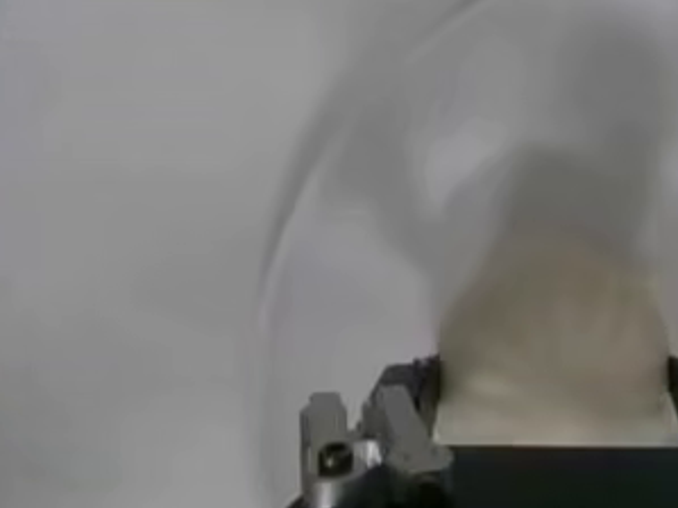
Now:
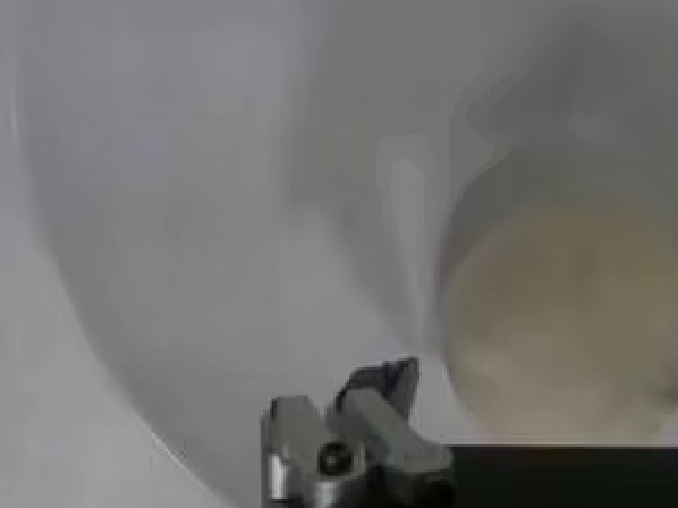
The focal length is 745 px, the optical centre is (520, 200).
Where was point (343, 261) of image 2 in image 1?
out of view
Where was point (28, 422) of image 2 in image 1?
out of view
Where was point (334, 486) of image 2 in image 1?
on the gripper
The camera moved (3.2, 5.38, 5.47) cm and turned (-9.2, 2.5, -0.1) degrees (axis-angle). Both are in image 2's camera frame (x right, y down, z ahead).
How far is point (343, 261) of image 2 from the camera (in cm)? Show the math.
In image 1: out of view, so can't triangulate
Depth by eye: about 23.4 cm
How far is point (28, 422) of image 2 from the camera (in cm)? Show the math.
In image 1: out of view, so can't triangulate
Depth by eye: about 23.4 cm
